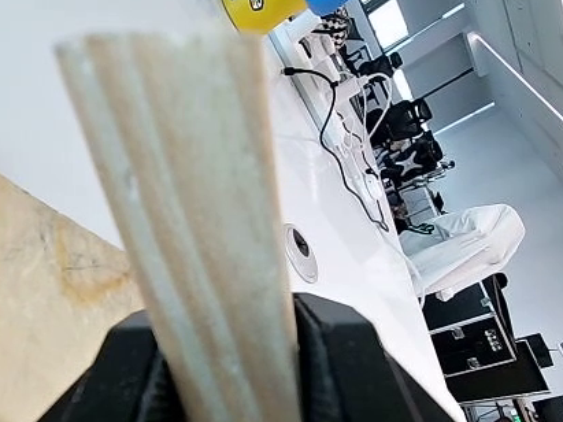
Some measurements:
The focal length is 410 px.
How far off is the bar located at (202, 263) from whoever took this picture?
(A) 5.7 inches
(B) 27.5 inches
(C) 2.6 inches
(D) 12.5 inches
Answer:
C
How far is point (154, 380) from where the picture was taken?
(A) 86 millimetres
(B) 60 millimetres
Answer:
B
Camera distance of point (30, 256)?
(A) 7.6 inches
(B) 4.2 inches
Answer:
B
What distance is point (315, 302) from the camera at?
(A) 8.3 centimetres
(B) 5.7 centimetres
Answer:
A
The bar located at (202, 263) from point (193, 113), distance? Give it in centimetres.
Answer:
2.3 centimetres
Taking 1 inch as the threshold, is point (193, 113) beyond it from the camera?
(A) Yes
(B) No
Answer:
A
